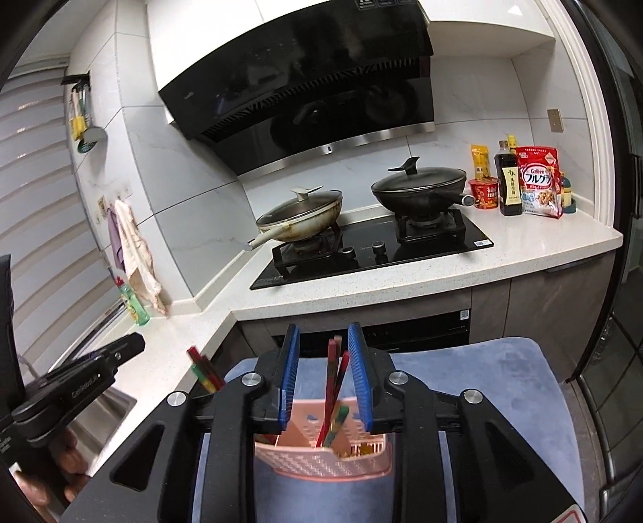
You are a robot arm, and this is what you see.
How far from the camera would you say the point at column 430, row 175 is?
65.7 cm
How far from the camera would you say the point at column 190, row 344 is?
60.6 cm
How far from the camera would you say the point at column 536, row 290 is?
50.6 cm
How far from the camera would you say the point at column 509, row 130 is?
75.4 cm
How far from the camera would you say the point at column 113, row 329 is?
74.3 cm
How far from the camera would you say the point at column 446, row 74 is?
71.3 cm
